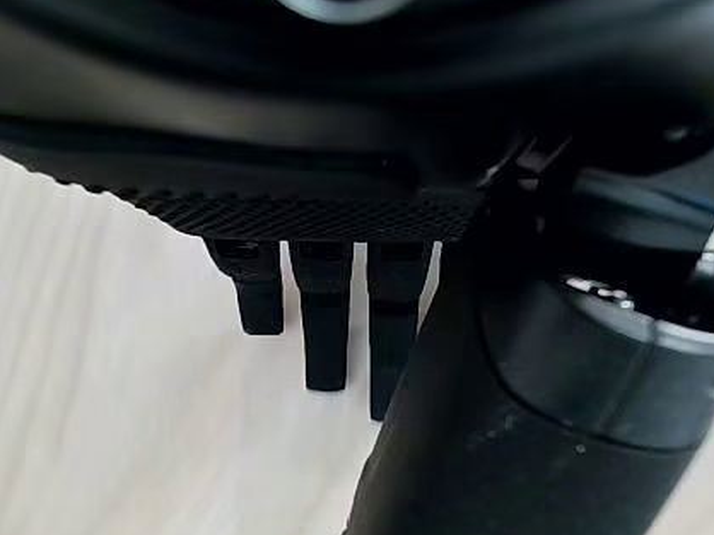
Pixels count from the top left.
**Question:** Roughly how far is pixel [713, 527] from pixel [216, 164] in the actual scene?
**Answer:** 19.8 cm

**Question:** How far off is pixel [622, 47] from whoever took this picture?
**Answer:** 4.6 cm

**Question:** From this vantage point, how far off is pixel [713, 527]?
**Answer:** 16.2 cm

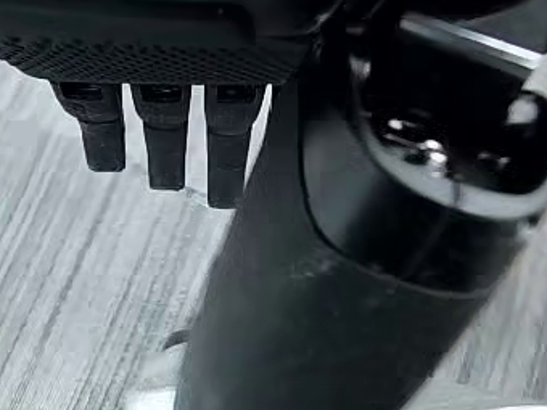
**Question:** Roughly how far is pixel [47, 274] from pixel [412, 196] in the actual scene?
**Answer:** 57.8 cm

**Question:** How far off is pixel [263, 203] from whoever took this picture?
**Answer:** 9.3 cm

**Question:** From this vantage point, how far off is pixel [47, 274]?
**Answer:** 56.4 cm

